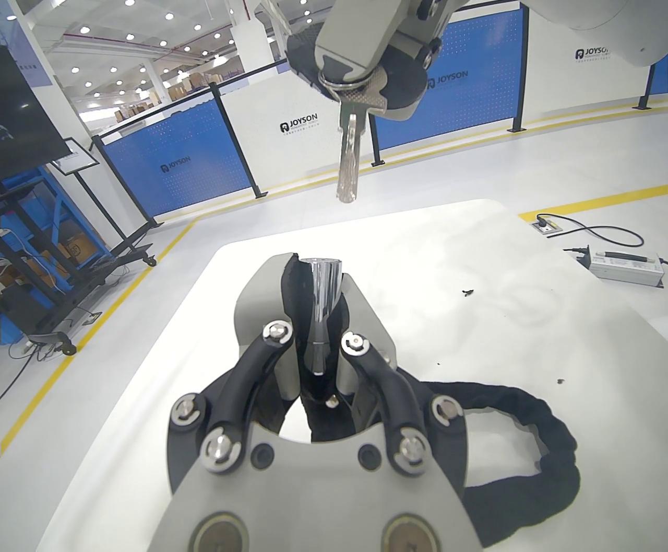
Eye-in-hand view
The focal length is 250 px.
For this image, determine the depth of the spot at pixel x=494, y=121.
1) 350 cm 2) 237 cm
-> 2) 237 cm
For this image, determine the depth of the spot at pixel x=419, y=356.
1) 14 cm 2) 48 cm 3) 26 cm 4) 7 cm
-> 3) 26 cm
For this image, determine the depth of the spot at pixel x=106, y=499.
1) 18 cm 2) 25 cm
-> 1) 18 cm
